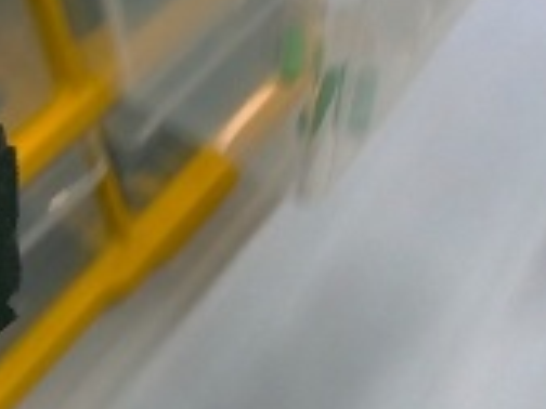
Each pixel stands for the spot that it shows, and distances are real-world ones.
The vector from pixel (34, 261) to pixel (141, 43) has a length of ten centimetres.
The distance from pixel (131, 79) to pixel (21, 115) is four centimetres.
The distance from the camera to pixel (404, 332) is thirty-one centimetres.
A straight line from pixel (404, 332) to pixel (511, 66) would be seventeen centimetres long.
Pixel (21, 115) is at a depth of twenty-one centimetres.
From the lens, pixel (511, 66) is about thirty-nine centimetres away.
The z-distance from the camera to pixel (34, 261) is twenty-five centimetres.
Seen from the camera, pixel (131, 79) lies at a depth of twenty centimetres.
